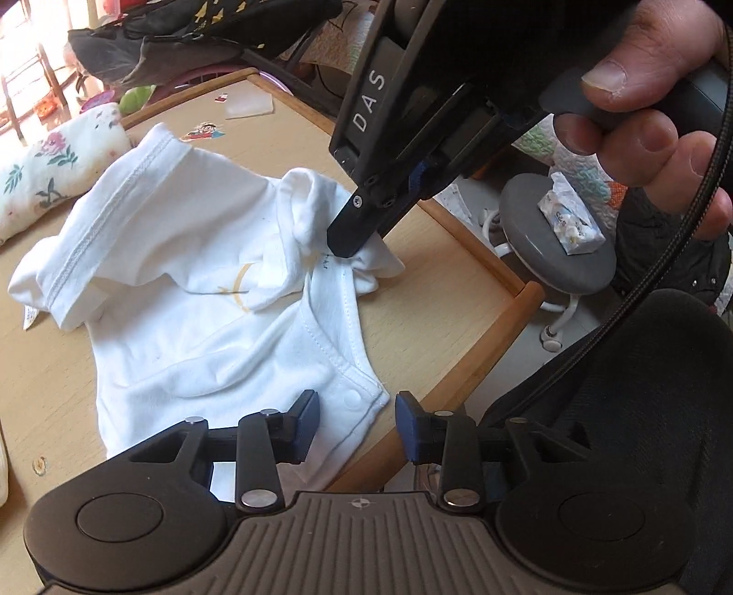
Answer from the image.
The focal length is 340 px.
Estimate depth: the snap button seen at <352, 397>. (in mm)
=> 168 mm
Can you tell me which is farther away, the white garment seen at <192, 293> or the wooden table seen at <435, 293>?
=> the wooden table
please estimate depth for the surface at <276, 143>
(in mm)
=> 256 mm
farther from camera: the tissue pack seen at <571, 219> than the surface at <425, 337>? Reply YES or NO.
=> YES
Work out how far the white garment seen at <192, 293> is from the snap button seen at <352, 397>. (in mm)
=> 108 mm
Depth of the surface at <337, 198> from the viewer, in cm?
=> 16.4 cm
